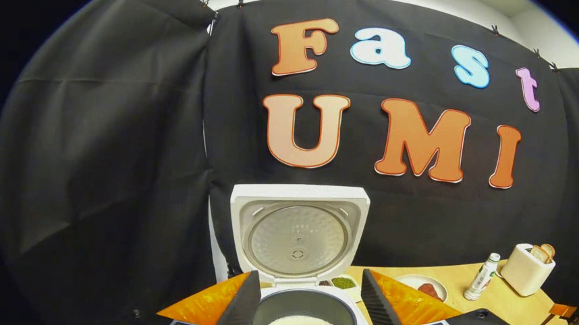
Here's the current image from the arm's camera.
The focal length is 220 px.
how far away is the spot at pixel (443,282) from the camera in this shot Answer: 19.9 inches
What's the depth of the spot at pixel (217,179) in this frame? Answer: 37.1 inches
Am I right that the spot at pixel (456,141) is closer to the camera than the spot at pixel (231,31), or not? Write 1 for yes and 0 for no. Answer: 1
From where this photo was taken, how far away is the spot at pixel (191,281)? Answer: 30.5 inches
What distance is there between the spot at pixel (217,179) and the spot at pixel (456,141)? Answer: 39.2 inches
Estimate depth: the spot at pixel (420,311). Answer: 2.7 inches
